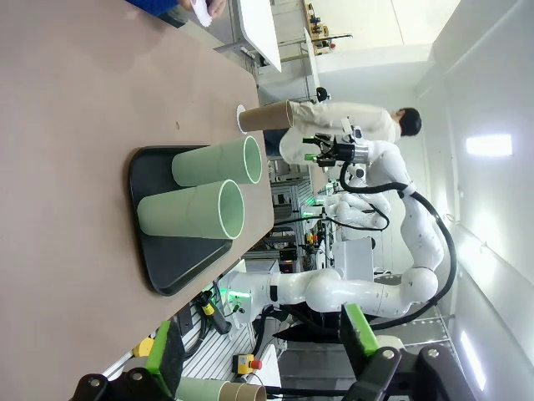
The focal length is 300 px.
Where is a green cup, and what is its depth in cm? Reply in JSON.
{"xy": [209, 210], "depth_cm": 41.1}
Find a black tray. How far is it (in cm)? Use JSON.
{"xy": [173, 261], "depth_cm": 55.9}
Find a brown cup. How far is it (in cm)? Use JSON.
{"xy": [275, 116], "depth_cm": 88.7}
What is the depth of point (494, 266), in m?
2.662
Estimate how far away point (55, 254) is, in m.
0.307
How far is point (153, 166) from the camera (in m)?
0.513
